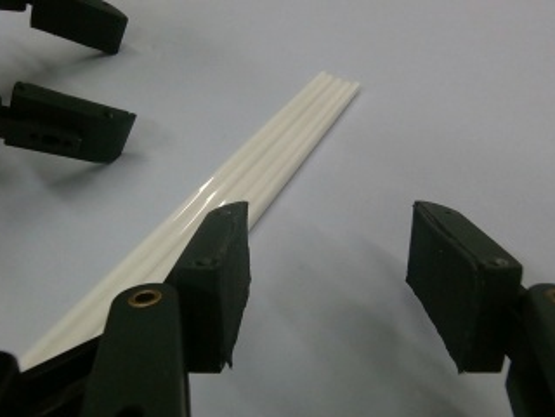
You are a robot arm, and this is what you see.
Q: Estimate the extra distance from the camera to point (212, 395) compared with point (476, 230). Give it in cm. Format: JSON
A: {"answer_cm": 2.8}
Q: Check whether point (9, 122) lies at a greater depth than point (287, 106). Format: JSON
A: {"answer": false}
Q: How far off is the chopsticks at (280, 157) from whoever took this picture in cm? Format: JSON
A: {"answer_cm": 14.7}
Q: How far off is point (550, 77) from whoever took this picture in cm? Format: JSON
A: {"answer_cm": 14.7}
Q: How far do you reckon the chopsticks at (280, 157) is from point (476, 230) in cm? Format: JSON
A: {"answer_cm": 8.4}
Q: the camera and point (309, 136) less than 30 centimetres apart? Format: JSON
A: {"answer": true}
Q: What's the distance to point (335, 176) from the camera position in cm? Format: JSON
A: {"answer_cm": 13.9}
